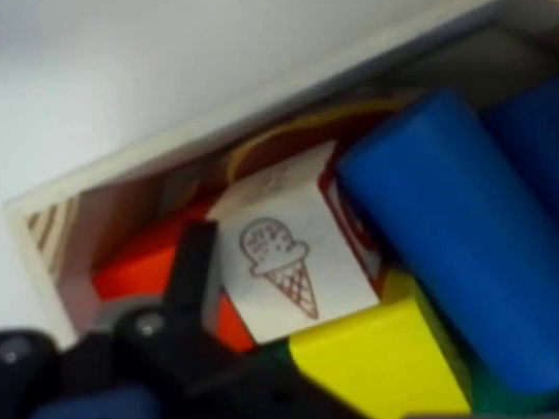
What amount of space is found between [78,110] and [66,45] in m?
0.019

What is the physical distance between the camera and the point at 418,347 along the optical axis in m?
0.152

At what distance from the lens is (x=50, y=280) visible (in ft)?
0.499

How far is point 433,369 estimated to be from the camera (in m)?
0.154

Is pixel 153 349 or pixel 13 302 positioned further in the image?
pixel 13 302

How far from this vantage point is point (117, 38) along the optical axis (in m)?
0.213

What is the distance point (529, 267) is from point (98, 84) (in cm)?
12.9

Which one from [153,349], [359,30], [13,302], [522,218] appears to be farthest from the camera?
[13,302]

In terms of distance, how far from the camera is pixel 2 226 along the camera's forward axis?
0.224 m

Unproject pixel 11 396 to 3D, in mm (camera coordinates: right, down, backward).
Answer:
(-34, 24, -99)

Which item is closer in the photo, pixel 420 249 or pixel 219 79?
pixel 420 249

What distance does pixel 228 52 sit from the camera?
8.19 inches

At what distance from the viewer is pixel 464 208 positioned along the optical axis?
146mm

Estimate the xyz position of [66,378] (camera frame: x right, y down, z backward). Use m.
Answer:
(-0.031, 0.025, -0.112)

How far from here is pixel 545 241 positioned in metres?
0.151

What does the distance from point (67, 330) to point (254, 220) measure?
0.043m

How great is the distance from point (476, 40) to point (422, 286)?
0.070m

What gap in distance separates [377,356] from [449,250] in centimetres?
2.6

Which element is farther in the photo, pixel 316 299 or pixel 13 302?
pixel 13 302

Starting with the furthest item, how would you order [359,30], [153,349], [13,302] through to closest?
[13,302], [359,30], [153,349]

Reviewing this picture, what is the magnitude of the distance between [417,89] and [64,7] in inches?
4.07

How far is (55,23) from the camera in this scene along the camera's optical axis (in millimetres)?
215

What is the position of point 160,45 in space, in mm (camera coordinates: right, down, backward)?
(-33, -46, -211)
